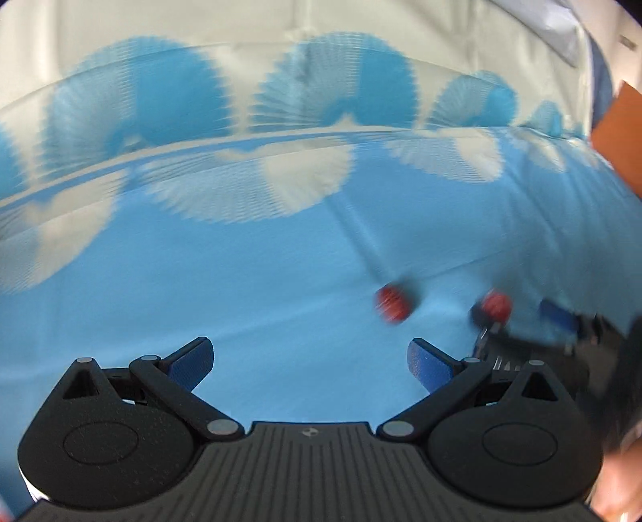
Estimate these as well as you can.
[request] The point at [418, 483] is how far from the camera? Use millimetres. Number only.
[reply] 42
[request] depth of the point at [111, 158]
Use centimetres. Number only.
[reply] 29.3
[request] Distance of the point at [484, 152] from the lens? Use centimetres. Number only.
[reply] 40.1
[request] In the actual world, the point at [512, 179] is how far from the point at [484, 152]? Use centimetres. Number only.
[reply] 6.5
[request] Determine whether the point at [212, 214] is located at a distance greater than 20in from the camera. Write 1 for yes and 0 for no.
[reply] 0
